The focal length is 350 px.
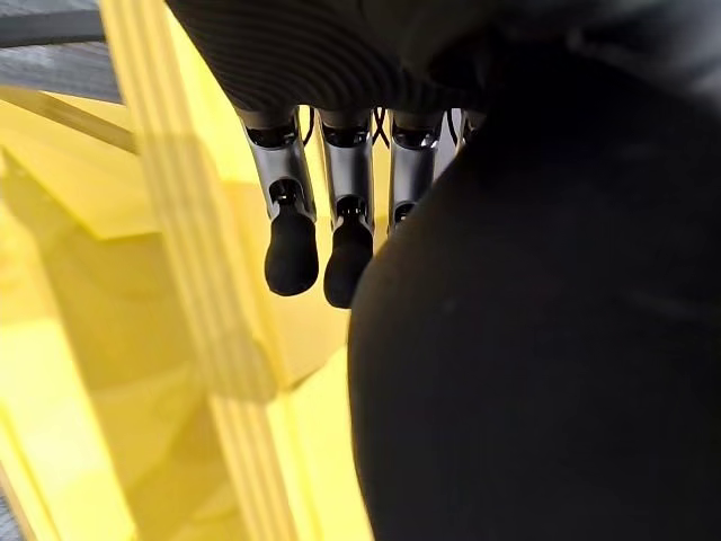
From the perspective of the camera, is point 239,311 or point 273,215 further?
point 239,311

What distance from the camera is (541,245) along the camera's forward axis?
50 millimetres

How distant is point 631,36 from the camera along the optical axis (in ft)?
0.146

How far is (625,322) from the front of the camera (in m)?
0.045

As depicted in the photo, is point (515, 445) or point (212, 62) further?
point (212, 62)

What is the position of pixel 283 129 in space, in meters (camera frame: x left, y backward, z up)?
(0.025, -0.105, 0.048)

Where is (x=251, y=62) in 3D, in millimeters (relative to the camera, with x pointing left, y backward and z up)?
(23, -70, 45)

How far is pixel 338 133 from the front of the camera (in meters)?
0.112

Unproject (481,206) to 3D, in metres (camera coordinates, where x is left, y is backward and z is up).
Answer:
(-0.018, -0.055, 0.013)

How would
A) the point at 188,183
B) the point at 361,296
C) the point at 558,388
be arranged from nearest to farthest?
the point at 558,388
the point at 361,296
the point at 188,183

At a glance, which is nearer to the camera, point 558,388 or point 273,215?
point 558,388

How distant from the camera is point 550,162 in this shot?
5.0 cm

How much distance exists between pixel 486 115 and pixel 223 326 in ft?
0.607

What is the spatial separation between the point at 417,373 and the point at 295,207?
8.5 cm

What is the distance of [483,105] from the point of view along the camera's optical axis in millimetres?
62

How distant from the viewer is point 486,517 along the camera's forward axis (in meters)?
0.052

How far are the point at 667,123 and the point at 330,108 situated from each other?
63 millimetres

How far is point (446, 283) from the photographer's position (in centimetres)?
5.6

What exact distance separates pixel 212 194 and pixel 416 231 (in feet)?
0.500

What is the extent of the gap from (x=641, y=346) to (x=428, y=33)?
52mm

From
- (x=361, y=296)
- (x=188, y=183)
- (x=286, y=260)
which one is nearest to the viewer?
(x=361, y=296)

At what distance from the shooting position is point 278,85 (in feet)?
0.250

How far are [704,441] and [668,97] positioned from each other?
0.140 ft
